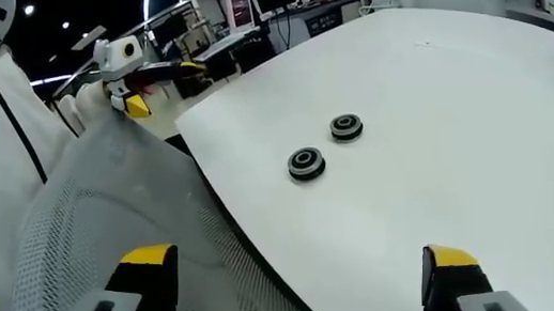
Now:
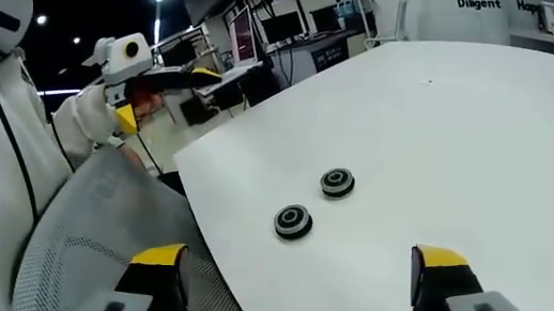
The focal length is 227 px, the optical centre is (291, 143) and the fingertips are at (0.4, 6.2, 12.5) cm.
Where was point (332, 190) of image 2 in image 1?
[341, 133]
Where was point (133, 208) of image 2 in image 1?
[140, 166]
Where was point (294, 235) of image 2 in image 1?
[307, 176]
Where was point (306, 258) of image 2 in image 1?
[320, 200]
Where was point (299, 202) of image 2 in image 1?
[312, 145]
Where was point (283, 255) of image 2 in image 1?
[299, 197]
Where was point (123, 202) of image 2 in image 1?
[132, 159]
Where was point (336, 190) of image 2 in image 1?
[345, 133]
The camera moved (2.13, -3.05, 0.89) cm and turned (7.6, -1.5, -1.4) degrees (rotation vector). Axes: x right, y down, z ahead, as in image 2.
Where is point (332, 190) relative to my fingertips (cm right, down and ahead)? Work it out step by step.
Same point in image 1: (341, 133)
Lens distortion: too large to triangulate
Depth by eye ~ 26.8 cm
Right of the camera ~ 4.9 cm
Down from the camera ~ 5.7 cm
From the fingertips = (right, down, depth) - fingertips = (4.9, 5.7, 26.8) - (0.4, 6.2, 12.5) = (4.5, -0.5, 14.3) cm
Between the fingers? no
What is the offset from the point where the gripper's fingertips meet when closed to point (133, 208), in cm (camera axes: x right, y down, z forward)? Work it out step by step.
Same point in image 1: (140, 166)
Lens distortion: too large to triangulate
Depth by eye ~ 24.7 cm
Right of the camera ~ -21.7 cm
Down from the camera ~ 9.0 cm
From the fingertips = (right, down, depth) - fingertips = (-21.7, 9.0, 24.7) - (0.4, 6.2, 12.5) = (-22.1, 2.8, 12.2) cm
Between the fingers? no
